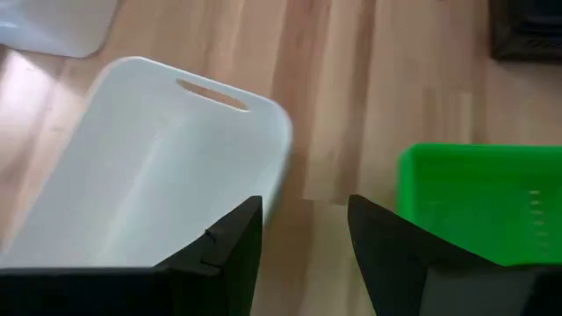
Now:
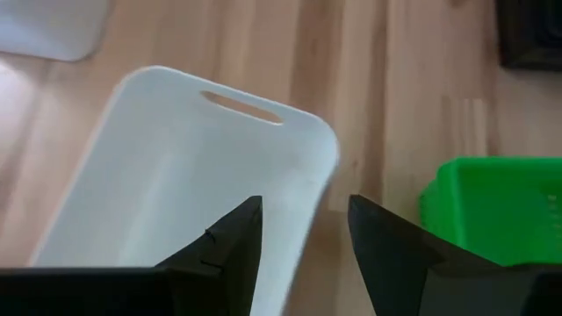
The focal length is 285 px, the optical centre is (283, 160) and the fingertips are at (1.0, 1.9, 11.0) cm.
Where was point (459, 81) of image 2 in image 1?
[446, 74]
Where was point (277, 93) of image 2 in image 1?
[258, 86]
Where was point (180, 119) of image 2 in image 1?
[166, 109]
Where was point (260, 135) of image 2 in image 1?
[232, 123]
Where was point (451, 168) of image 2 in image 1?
[408, 153]
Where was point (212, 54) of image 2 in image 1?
[204, 50]
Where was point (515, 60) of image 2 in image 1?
[499, 51]
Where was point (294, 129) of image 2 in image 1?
[257, 115]
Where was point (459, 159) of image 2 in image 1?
[417, 144]
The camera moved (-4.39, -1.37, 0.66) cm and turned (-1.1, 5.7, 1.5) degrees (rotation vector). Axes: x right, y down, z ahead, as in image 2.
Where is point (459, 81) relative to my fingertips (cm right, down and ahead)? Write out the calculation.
Same point in image 1: (446, 74)
Lens distortion: small
With the camera's turn undone = (446, 74) rotated by (1.1, -5.7, -1.5) degrees = (409, 69)
Parallax in x = 409 - 459 = -50 px
Pixels from centre = 409 - 283 = 126 px
Depth = (focal length * move right - pixels from centre * move ahead) / parallax = (285 * (-4.39) - 126 * 0.66) / (-50) = (-1251.15 - 83.16) / (-50) = -1334.31 / (-50) = 26.7 cm
Right of the camera ≈ 16.8 cm
Down from the camera ≈ -7.5 cm
From the fingertips = (right, down, depth) - fingertips = (16.8, -7.5, 26.7) - (1.0, 1.9, 11.0) = (15.8, -9.4, 15.7) cm
Between the fingers? no
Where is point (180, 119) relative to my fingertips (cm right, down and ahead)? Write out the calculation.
Same point in image 1: (166, 109)
Lens distortion: small
With the camera's turn undone = (166, 109) rotated by (1.1, -5.7, -1.5) degrees = (129, 104)
Parallax in x = 129 - 180 = -51 px
Pixels from centre = 129 - 283 = -154 px
Depth = (focal length * move right - pixels from centre * move ahead) / parallax = (285 * (-4.39) - (-154) * 0.66) / (-51) = (-1251.15 - (-101.64)) / (-51) = -1149.51 / (-51) = 22.5 cm
Right of the camera = (x - centre x) * depth / focal length = (180 - 283) * 22.5 / 285 = -8.1 cm
Down from the camera = (y - centre y) * depth / focal length = (119 - 160) * 22.5 / 285 = -3.2 cm
From the fingertips = (right, down, depth) - fingertips = (-8.1, -3.2, 22.5) - (1.0, 1.9, 11.0) = (-9.1, -5.1, 11.5) cm
Between the fingers? no
